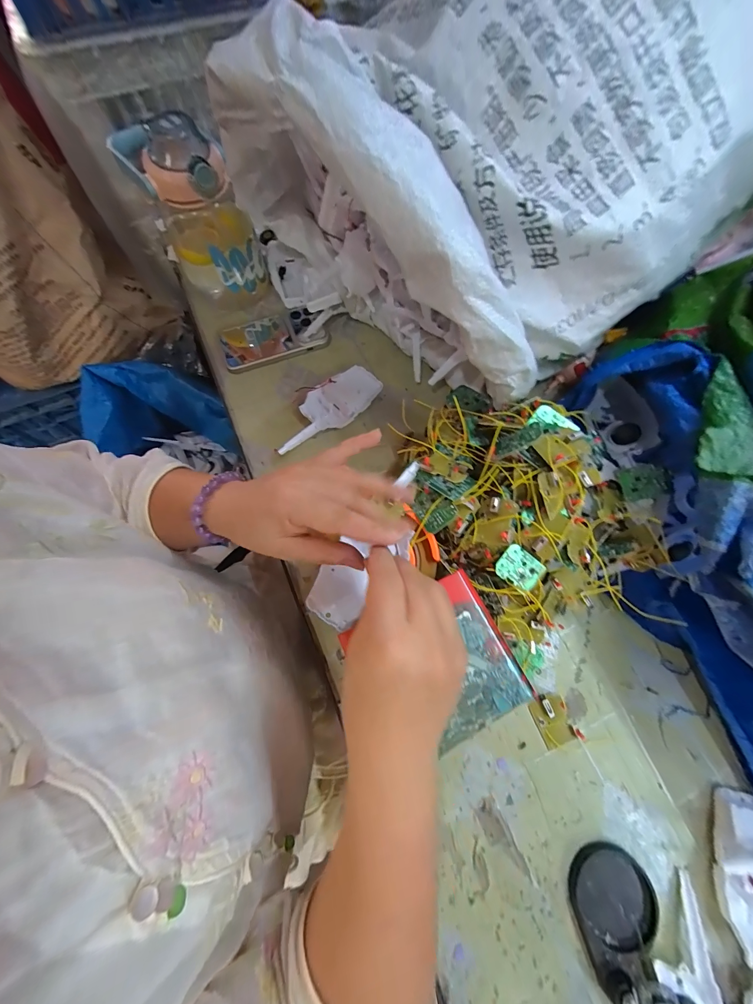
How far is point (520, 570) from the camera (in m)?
0.310
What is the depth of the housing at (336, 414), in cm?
42.8
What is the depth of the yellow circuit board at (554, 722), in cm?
31.6
